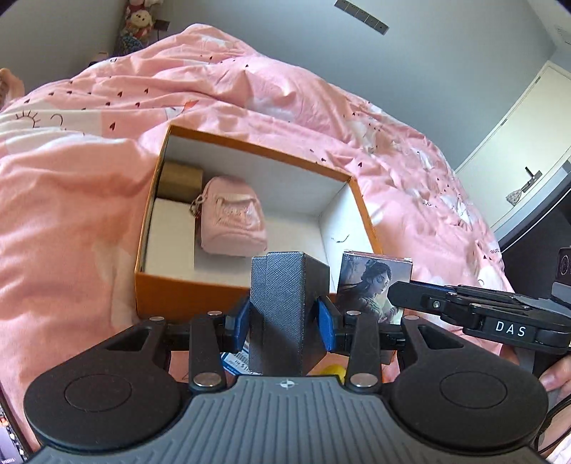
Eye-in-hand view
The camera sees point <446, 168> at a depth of 126.5 cm.
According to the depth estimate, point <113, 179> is 28.1 cm from the camera.
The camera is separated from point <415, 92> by 179.9 cm.
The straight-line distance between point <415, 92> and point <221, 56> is 178.0 cm.
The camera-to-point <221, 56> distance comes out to 74.8 cm.
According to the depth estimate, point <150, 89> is 46.2 cm from the camera.
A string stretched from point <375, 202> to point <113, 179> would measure 47.9 cm.
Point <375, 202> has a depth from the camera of 53.3 cm.
